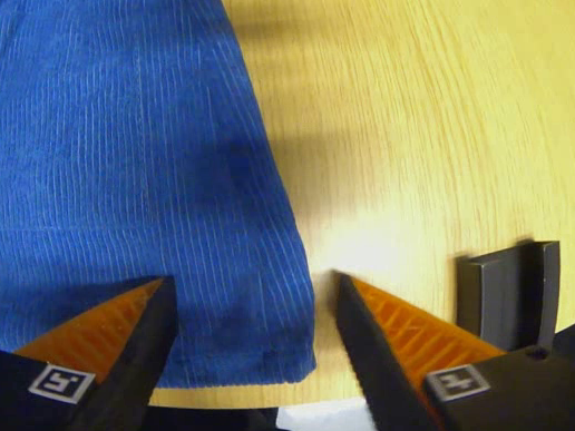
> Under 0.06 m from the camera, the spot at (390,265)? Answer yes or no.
No.
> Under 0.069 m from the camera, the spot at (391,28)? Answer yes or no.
No.
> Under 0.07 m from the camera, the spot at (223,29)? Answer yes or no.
No.
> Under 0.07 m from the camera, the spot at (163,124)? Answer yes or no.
No.
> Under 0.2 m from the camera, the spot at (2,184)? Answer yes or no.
Yes.
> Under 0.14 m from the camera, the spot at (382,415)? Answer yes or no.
Yes.
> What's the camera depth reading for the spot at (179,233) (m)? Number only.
0.142
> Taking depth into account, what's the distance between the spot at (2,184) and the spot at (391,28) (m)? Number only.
0.215
